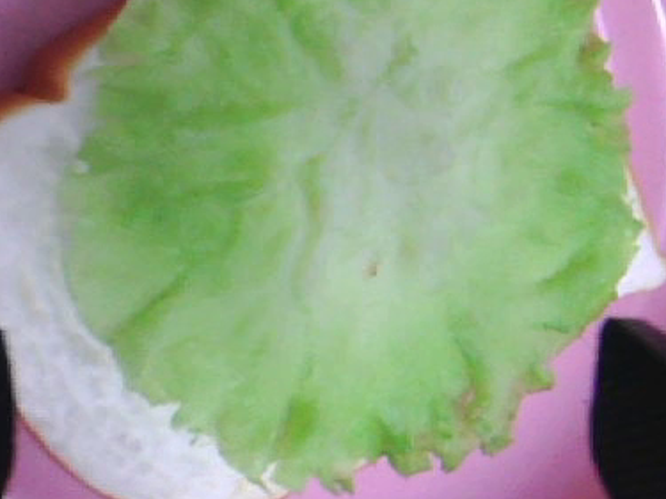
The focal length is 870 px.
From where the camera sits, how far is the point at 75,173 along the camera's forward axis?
0.471ft

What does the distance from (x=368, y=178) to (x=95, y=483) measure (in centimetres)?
7.4

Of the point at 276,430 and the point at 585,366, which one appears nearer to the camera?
the point at 585,366

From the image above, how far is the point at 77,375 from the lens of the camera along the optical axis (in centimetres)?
15.5

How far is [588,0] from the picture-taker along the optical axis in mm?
175

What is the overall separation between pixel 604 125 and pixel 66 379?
0.384 ft

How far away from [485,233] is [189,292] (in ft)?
0.198

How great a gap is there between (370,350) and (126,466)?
0.049 meters

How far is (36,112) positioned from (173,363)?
0.049 m

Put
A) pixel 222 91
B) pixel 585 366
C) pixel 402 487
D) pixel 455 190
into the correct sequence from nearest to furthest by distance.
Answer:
pixel 585 366
pixel 222 91
pixel 455 190
pixel 402 487

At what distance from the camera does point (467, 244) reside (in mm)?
175

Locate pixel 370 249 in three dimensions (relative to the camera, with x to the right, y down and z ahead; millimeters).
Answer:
(7, 0, 167)

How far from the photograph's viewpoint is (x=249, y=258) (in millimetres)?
157

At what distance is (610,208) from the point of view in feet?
0.612

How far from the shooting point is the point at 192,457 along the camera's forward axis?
0.167m

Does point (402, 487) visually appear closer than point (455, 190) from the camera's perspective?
No

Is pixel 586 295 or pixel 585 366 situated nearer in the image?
pixel 585 366

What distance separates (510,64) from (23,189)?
3.68 inches

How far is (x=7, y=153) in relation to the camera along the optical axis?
14.2cm

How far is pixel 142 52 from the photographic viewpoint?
142mm

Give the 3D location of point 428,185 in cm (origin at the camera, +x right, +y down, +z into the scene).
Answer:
(1.8, -1.2, 16.9)

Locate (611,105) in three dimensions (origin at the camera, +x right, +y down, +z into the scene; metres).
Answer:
(0.058, -0.030, 0.183)

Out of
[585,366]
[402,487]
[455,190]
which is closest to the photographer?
[585,366]
